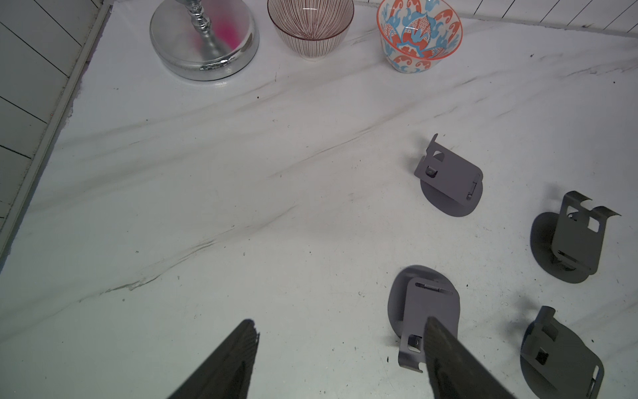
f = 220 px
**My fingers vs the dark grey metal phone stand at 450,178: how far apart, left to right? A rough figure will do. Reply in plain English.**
Roughly 15 cm to the right for the dark grey metal phone stand at 450,178.

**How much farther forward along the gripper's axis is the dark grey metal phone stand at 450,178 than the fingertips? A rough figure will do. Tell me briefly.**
20 cm from the fingertips.

